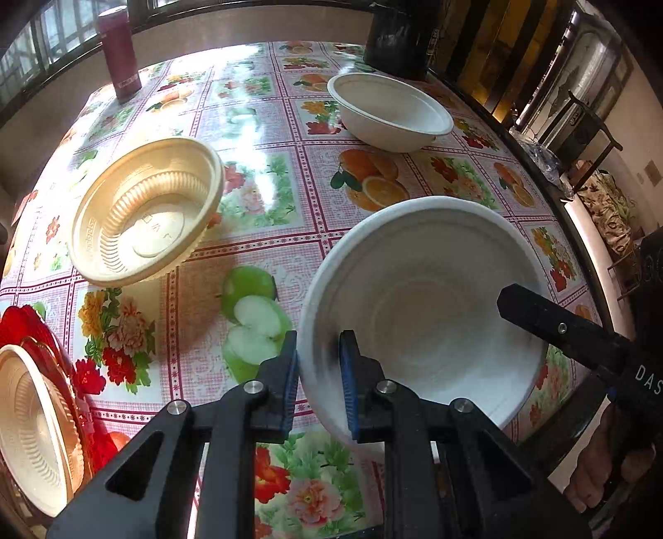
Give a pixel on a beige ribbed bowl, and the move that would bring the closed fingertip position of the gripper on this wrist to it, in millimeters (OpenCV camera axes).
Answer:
(145,211), offset (-165, -92, 68)

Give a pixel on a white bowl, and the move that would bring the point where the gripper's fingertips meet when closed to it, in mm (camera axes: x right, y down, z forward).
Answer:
(422, 299), offset (61, -19, 9)

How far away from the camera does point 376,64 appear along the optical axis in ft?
1.32

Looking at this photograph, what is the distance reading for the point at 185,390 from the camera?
141 millimetres

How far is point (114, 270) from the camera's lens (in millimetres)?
164

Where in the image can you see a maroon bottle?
(120, 54)

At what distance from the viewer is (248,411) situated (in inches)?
2.64

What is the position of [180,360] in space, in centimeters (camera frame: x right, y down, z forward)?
(-9.5, 6.1, 15.1)

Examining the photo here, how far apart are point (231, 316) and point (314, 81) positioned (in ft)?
1.28

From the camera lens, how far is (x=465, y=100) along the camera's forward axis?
1.335ft

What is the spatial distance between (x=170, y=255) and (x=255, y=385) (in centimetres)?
10.0

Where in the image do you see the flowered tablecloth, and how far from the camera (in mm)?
(265, 194), 218 mm

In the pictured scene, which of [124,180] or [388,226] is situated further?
[124,180]

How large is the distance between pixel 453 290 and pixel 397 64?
0.51m

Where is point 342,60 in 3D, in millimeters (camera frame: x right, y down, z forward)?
(51, -459, 414)

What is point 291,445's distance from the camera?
0.13m

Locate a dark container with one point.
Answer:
(397, 37)

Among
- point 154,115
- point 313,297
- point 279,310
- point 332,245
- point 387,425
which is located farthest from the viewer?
point 154,115

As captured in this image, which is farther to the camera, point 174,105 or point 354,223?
point 174,105

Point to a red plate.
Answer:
[25,327]

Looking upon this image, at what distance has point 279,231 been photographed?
20.3 cm

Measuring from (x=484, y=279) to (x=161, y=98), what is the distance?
507 mm

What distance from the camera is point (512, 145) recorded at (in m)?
0.34
